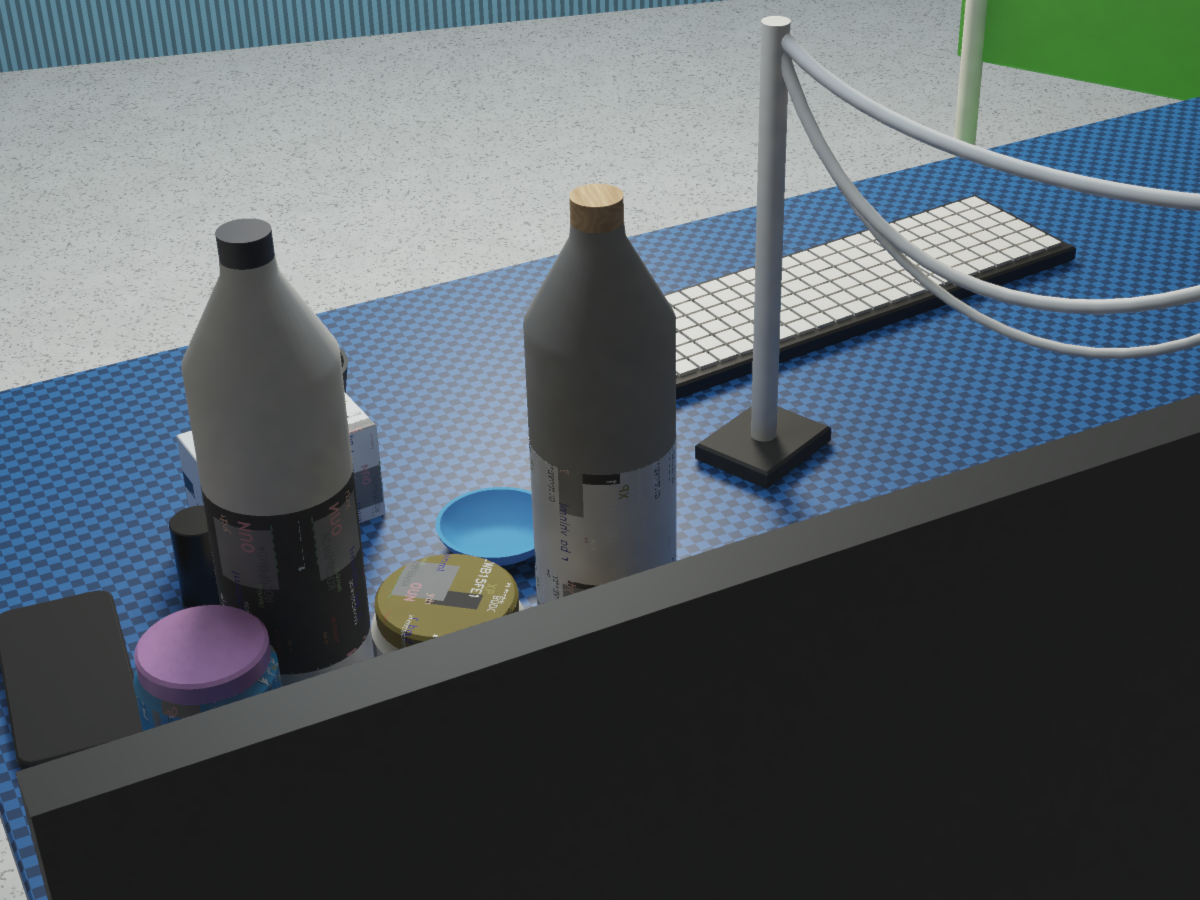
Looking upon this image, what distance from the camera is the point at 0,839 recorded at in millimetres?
2165

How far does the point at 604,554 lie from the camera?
3.659 ft

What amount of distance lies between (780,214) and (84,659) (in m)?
0.54

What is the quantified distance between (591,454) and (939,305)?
0.57 metres

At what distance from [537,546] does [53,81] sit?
3316mm

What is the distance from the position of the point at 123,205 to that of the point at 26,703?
257.6 centimetres

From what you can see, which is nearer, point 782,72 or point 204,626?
point 204,626

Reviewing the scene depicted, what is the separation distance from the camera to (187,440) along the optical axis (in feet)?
4.18

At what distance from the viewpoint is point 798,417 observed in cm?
139.6

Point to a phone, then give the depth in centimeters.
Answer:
[66,677], 117.2 centimeters

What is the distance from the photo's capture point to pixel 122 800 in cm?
52.0

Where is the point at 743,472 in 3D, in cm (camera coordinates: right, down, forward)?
(10.3, 1.6, 134.9)

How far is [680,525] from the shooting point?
130.9cm

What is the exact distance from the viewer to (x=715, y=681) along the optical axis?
606 millimetres

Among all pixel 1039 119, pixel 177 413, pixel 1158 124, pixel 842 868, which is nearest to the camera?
pixel 842 868

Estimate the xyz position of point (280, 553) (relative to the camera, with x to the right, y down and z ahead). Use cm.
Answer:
(-18.2, 5.9, 107.2)

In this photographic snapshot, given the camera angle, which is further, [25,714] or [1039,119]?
[1039,119]

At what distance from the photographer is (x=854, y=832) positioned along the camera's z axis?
678 mm
